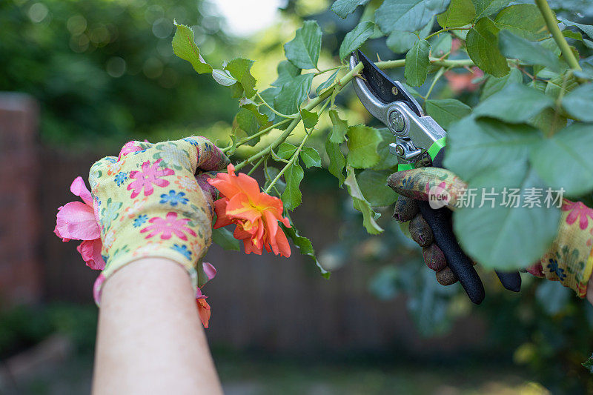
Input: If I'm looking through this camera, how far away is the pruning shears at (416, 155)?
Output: 51 cm.
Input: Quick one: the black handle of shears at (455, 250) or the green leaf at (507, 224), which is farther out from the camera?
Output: The black handle of shears.
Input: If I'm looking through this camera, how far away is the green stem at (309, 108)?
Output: 50 cm.
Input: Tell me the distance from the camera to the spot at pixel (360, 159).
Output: 46 cm.
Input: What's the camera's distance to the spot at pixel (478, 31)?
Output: 47 cm.
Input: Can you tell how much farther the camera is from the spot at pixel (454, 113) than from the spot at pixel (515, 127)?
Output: 17 cm.
